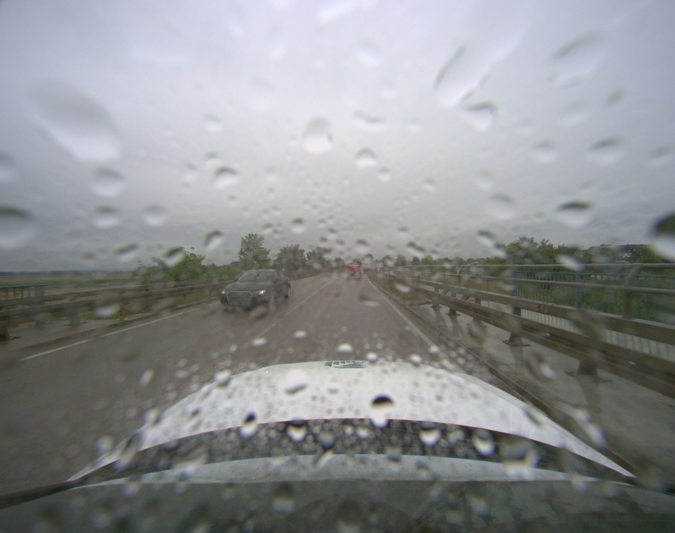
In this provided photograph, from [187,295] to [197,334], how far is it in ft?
18.4

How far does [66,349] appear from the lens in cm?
481

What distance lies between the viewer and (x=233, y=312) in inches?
347

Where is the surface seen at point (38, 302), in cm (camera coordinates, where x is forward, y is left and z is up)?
(563, 677, -82)

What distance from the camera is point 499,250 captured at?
4884cm

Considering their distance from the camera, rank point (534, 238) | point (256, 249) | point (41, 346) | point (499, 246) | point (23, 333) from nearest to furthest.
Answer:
1. point (41, 346)
2. point (23, 333)
3. point (256, 249)
4. point (534, 238)
5. point (499, 246)

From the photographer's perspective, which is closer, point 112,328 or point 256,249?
point 112,328

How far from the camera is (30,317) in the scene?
17.6 feet

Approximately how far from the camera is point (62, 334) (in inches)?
220

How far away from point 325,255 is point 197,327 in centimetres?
5072

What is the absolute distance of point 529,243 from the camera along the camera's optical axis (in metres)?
42.7

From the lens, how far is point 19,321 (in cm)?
512

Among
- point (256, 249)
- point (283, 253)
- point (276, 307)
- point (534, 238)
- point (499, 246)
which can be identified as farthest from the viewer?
point (499, 246)

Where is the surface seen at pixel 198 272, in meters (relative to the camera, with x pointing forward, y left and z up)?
(17.03, 9.70, -0.50)

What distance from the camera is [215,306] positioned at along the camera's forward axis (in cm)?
1002

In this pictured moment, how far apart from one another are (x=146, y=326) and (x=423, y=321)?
729 cm

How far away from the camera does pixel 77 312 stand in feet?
20.5

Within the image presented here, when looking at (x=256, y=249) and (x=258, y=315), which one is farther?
(x=256, y=249)

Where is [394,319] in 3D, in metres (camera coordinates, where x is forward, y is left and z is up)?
(7.28, -1.51, -1.56)

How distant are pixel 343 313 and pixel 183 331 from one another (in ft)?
14.7

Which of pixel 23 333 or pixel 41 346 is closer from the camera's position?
pixel 41 346

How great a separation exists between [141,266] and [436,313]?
17.8 m

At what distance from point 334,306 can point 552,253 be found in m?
37.6
